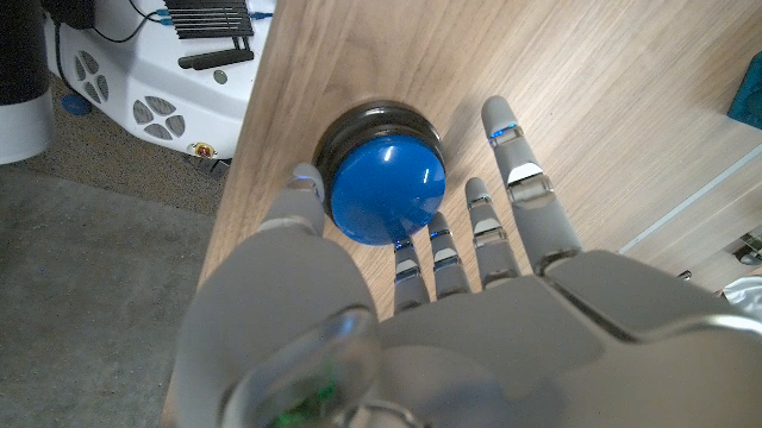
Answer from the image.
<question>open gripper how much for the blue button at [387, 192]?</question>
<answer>6.6 centimetres.</answer>
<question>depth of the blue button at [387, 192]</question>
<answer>14.9 centimetres.</answer>
